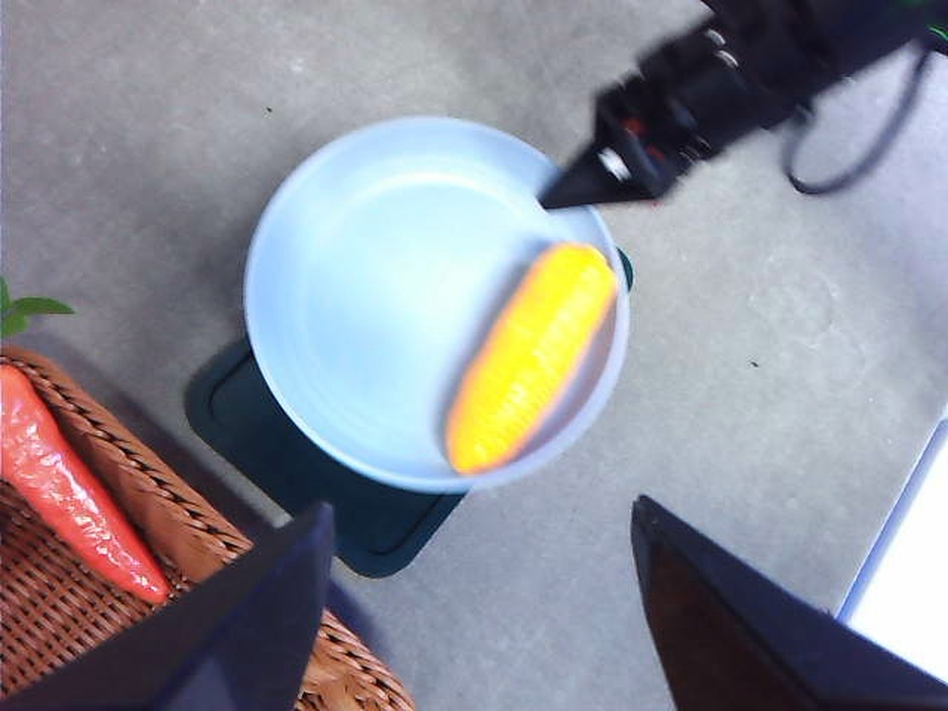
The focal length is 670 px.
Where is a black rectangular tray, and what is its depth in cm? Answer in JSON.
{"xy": [252, 430], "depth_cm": 39.7}
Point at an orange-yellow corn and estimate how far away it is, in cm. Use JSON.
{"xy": [533, 356], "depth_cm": 37.0}
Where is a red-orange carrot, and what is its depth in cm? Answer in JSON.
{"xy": [67, 489], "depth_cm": 32.9}
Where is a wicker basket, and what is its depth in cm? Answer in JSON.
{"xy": [89, 593], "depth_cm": 35.6}
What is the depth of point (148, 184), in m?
0.44
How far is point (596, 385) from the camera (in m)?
0.39
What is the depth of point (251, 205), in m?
0.44
